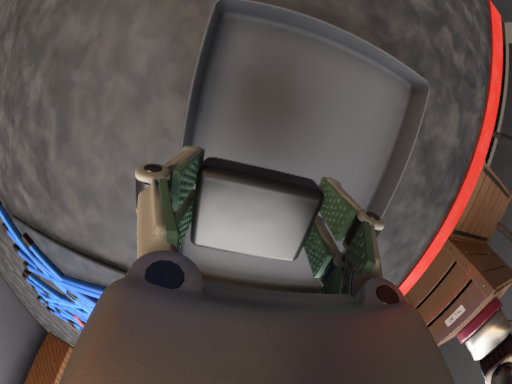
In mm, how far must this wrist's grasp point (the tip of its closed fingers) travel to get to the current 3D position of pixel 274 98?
107

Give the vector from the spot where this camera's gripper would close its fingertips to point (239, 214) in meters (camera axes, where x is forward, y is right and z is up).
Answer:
(-0.007, -0.011, -0.006)

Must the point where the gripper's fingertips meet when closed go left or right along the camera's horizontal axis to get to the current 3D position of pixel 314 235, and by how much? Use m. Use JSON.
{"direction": "right", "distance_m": 0.038}

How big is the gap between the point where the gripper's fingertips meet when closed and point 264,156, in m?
0.083

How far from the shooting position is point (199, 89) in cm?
16.0

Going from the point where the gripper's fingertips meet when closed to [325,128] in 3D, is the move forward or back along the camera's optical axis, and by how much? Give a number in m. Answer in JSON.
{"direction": "forward", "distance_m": 0.059}

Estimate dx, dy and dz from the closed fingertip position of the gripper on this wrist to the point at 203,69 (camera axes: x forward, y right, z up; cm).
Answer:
(2.2, -4.6, 11.4)

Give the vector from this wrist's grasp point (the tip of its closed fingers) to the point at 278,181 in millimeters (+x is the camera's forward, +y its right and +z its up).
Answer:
(-11, 12, 14)

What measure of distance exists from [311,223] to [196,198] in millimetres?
74

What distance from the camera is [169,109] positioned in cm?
17.9

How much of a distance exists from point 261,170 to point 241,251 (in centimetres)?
5.6

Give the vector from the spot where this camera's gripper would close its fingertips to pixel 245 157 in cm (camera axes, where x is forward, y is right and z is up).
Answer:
(7.1, -1.1, 4.2)

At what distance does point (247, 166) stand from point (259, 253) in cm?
5.9

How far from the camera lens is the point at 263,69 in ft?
0.536

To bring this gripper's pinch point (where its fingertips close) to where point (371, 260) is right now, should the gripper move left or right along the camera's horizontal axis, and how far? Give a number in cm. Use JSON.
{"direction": "right", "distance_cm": 3.8}

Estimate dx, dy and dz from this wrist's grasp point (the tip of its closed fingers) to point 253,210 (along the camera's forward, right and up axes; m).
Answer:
(-0.008, -0.002, -0.003)

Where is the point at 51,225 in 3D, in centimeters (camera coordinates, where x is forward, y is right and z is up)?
(24.0, -38.2, -6.3)

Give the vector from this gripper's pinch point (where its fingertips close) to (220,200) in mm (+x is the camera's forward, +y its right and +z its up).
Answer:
(-12, -21, 3)

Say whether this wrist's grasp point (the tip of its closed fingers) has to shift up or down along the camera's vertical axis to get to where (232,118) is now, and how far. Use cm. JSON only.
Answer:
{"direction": "up", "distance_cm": 7.7}

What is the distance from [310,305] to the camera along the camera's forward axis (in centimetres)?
4.0
